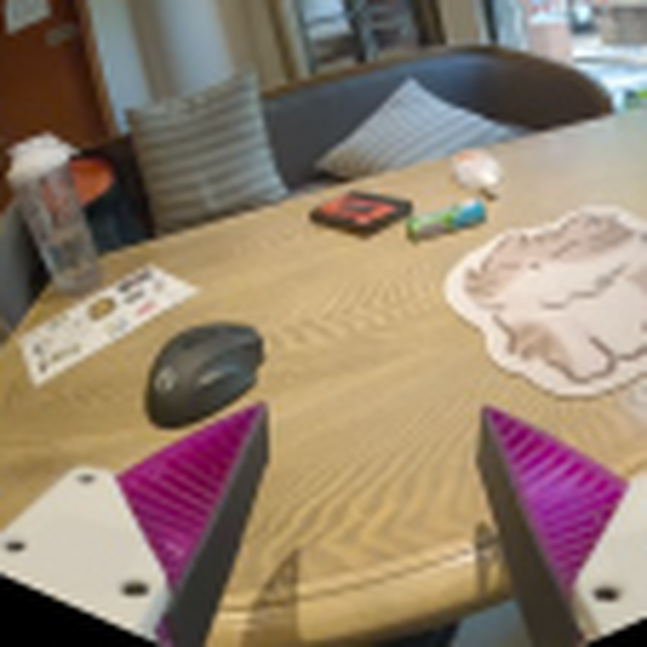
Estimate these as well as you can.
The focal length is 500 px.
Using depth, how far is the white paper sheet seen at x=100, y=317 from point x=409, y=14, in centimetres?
262.3
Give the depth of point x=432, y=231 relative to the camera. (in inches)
20.7
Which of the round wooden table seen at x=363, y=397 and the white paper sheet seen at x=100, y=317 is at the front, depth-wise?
round wooden table
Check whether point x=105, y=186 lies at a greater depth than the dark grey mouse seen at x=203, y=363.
yes
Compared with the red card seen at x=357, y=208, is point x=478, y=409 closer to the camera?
yes
